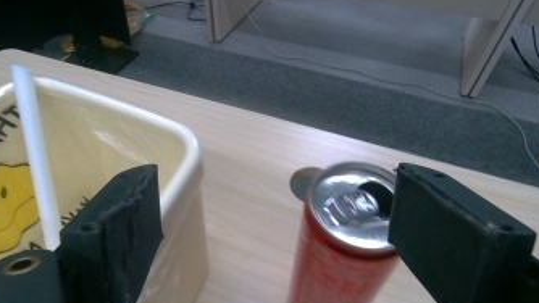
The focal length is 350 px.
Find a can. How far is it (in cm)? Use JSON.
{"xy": [347, 257], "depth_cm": 16.5}
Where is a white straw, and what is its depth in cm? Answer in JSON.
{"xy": [23, 83], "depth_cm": 23.3}
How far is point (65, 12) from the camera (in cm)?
141.3
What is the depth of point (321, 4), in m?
2.05
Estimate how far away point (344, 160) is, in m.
0.39
